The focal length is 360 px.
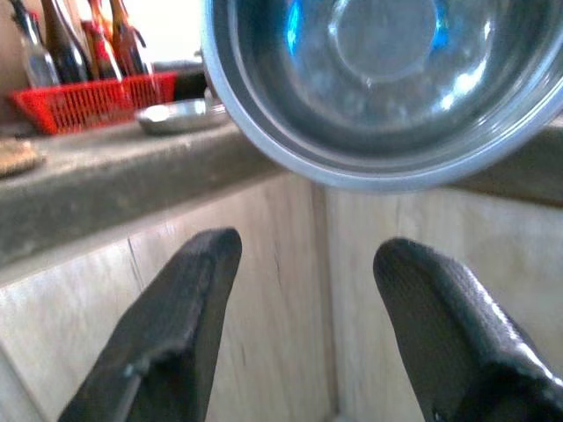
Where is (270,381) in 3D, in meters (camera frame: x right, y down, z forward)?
(-0.028, 0.358, 0.743)

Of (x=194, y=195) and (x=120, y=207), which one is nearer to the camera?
(x=120, y=207)

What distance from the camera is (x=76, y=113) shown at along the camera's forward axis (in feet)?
2.28

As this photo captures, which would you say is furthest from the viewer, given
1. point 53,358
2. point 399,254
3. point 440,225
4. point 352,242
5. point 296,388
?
point 296,388

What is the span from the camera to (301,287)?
2.388 ft

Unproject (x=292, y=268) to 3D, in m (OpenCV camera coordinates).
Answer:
(0.017, 0.113, 0.691)

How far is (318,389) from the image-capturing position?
2.885 feet

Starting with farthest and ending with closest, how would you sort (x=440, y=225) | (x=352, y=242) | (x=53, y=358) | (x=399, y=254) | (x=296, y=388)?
(x=296, y=388), (x=352, y=242), (x=440, y=225), (x=53, y=358), (x=399, y=254)

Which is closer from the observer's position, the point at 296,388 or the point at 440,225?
the point at 440,225

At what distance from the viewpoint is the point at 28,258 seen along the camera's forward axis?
0.39 m

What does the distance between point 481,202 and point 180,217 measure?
40.6 centimetres

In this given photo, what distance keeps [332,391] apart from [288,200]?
57.5 centimetres

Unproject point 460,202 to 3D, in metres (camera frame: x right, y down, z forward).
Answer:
(0.245, -0.010, 0.495)

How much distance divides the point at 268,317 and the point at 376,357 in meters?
0.26

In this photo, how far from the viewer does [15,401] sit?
0.42 meters

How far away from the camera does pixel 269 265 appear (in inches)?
25.42

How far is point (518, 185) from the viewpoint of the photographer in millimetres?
414

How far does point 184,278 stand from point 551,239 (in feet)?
1.63

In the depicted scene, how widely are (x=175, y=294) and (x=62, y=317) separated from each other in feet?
1.46

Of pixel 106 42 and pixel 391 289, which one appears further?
pixel 106 42

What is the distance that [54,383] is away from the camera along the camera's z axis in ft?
1.44

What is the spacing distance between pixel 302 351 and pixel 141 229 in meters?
0.49

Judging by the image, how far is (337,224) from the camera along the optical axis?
2.299 feet
